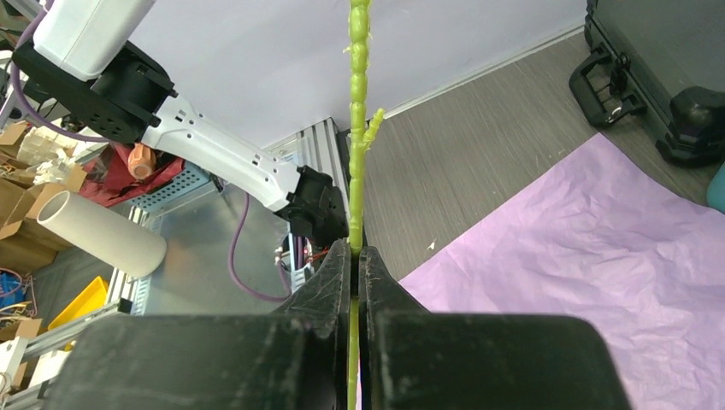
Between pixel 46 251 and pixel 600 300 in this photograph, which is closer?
pixel 600 300

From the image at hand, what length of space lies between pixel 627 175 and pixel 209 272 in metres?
0.714

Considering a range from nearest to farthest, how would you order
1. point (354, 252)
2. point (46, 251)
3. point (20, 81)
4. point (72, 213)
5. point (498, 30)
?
1. point (354, 252)
2. point (20, 81)
3. point (72, 213)
4. point (498, 30)
5. point (46, 251)

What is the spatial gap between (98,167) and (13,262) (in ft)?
7.154

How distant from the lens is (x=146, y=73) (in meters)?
0.403

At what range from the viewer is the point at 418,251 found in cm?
57.1

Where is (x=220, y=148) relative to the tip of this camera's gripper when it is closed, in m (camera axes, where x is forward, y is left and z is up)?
(0.315, 0.180, 0.091)

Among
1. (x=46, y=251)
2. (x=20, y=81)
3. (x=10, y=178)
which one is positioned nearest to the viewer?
(x=20, y=81)

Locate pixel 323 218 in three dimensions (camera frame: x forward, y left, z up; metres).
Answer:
(0.540, 0.060, -0.016)

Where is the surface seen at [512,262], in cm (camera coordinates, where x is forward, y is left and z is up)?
(50.2, -20.1, -7.6)

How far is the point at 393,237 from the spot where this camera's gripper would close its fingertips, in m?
0.458

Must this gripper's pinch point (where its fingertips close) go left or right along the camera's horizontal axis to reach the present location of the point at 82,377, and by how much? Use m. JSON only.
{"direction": "left", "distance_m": 0.020}

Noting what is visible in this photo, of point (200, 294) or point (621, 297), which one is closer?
point (621, 297)

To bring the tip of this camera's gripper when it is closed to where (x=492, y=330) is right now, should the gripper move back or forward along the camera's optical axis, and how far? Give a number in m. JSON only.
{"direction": "back", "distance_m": 0.117}

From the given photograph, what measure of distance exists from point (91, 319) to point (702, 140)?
1.058 metres

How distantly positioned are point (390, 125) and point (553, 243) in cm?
39.4

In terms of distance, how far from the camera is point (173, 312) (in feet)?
2.290

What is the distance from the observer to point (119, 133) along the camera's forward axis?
1.346ft

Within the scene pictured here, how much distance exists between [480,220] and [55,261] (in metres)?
2.832

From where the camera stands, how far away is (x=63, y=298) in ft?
6.854

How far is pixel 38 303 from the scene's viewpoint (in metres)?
2.166

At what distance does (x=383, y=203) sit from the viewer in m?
0.650

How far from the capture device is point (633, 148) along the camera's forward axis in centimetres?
52.6

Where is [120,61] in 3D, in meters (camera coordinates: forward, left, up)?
(0.390, 0.261, 0.155)

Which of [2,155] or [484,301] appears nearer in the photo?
[484,301]

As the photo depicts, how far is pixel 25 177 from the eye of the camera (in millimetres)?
2203

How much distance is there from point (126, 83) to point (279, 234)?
0.375m
